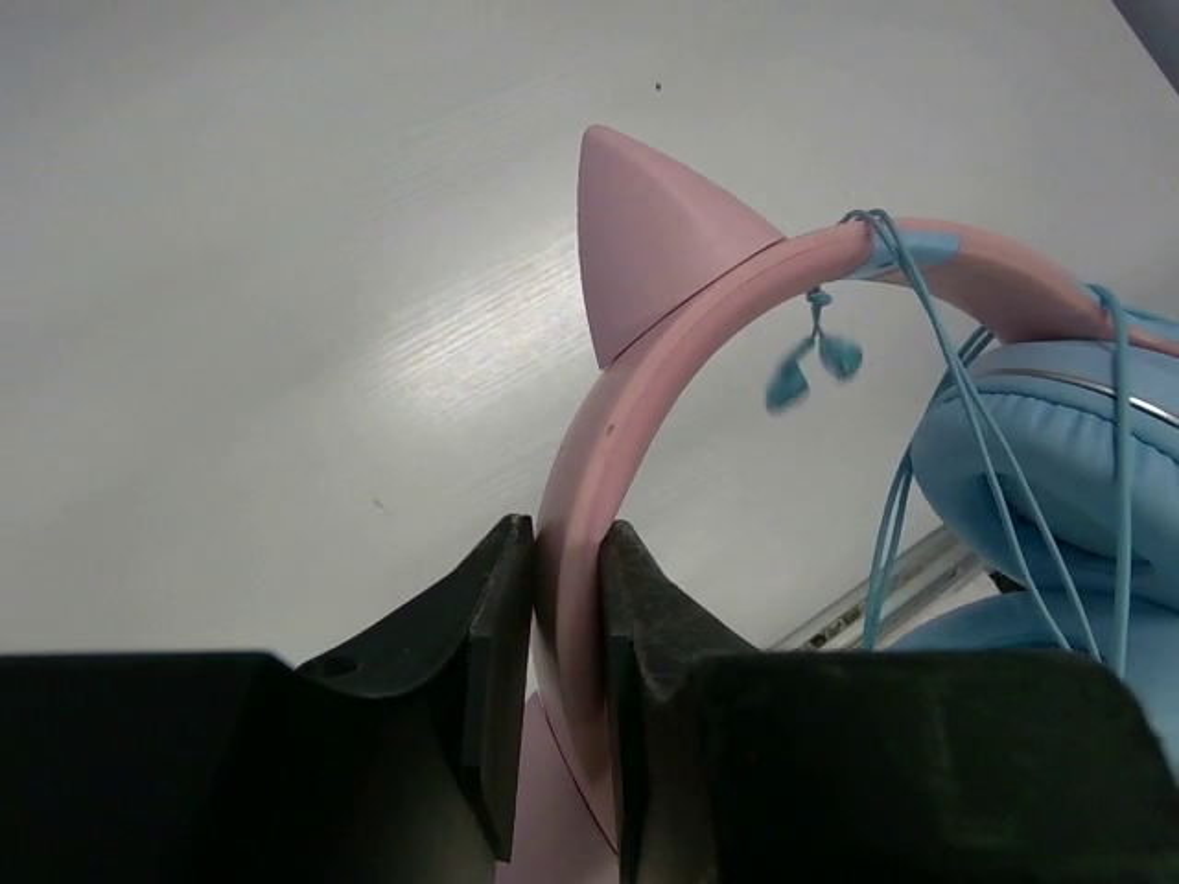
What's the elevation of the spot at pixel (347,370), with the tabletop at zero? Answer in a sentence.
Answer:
It's 0 mm up.
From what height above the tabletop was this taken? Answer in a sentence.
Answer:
It's 409 mm up.
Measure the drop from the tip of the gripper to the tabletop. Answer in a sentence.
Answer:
The tips are 261 mm up.
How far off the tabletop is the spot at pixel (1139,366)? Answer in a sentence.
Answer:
It's 282 mm up.
